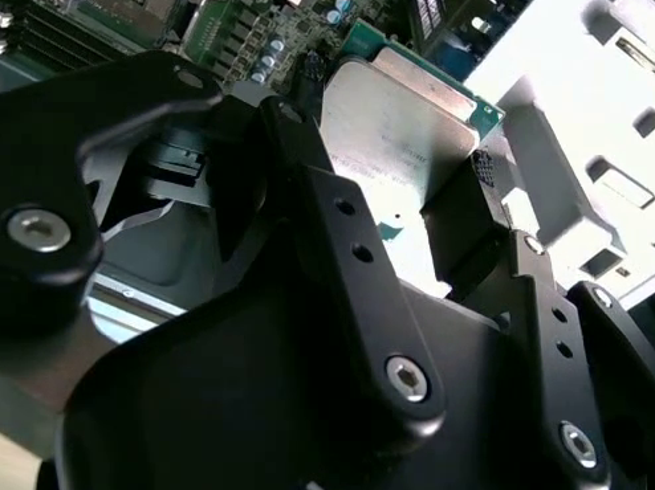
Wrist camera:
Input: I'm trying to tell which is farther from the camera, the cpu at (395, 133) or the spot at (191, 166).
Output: the cpu at (395, 133)
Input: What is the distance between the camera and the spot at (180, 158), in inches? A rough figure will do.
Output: ~4 inches
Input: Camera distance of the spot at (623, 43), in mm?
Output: ~329 millimetres
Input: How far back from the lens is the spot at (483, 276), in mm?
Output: ~130 millimetres
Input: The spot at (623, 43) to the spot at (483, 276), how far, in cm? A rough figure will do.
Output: ~29 centimetres
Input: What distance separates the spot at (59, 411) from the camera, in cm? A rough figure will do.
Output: ~6 centimetres
